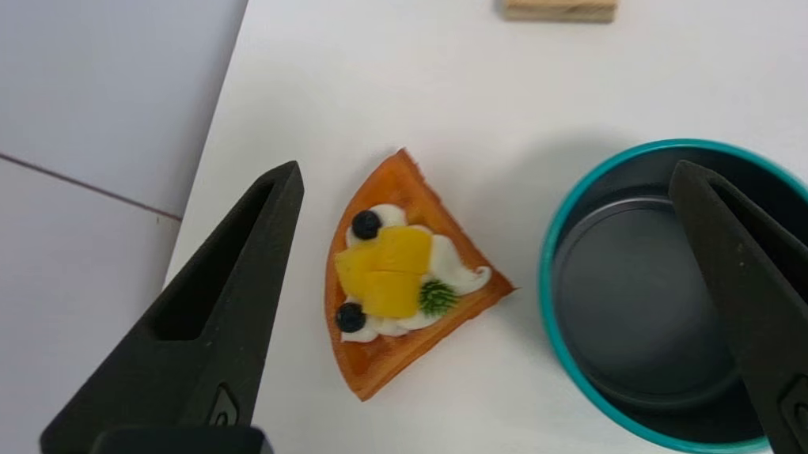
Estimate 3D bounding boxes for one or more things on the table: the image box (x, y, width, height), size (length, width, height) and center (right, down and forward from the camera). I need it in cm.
- waffle slice with fruit: [324, 149, 190, 251]; [7.9, 7.8, 5.0]; [-0.7, 2.1, 23.4] cm

